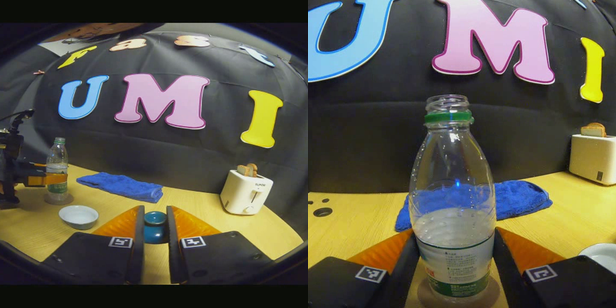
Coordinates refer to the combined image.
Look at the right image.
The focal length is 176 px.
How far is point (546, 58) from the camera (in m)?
0.370
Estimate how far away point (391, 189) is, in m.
0.420
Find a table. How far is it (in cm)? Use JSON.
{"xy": [348, 223], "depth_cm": 27.6}
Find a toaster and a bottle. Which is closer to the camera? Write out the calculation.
Toaster: at (598, 157), depth: about 39.6 cm
Bottle: at (453, 207), depth: about 8.7 cm
Compare the depths: 8.7 < 39.6
Closer to the camera: bottle
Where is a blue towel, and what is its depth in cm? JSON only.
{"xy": [521, 199], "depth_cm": 34.3}
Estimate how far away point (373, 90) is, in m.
0.317
